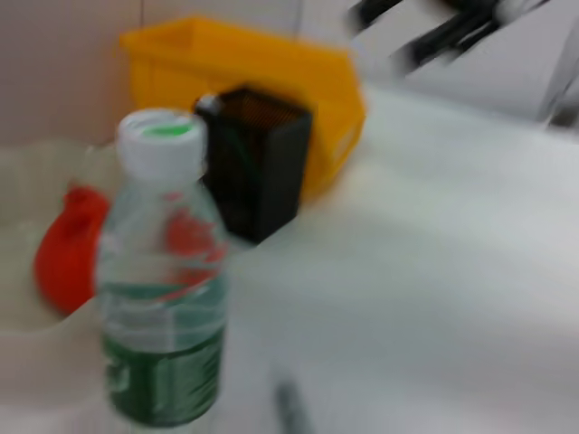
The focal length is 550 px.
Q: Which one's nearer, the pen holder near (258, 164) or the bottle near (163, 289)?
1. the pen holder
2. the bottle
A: 2
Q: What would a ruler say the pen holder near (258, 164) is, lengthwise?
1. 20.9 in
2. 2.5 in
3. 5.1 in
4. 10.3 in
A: 3
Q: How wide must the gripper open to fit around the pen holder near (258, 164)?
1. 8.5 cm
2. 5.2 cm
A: 1
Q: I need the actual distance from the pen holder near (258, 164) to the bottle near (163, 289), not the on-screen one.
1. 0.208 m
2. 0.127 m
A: 1
